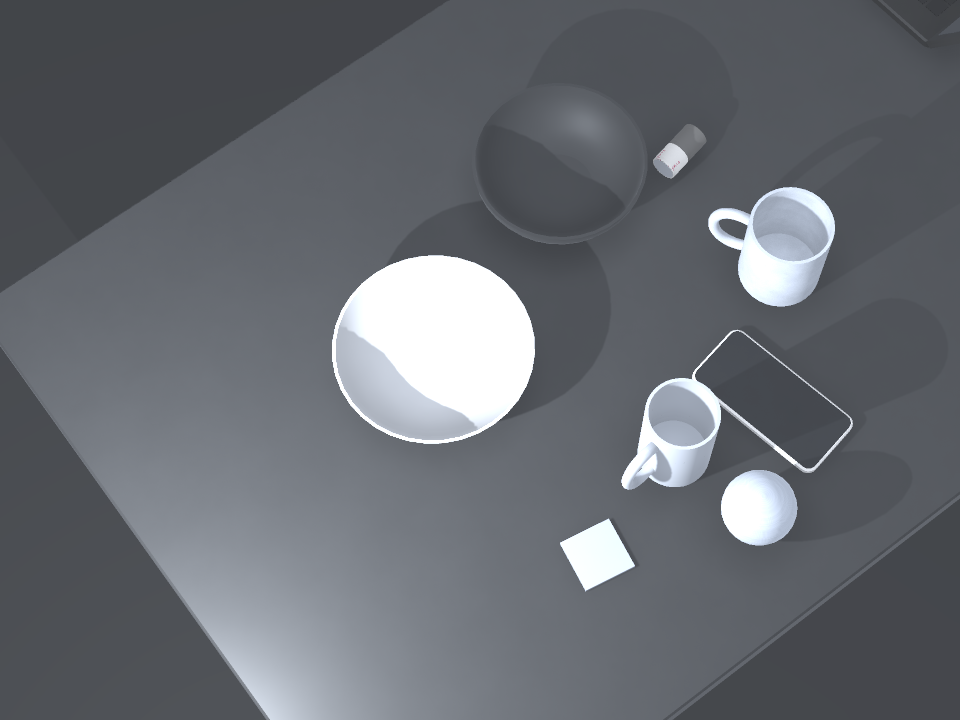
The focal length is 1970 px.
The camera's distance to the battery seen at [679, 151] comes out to 1.88 m.
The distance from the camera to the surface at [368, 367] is 1.82 m.
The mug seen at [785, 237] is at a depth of 1.87 m.
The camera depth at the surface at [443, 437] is 1.77 m.
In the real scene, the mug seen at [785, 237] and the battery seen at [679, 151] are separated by 0.13 m, point to point.
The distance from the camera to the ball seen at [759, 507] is 1.71 m.
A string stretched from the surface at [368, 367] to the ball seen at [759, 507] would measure 0.38 m.
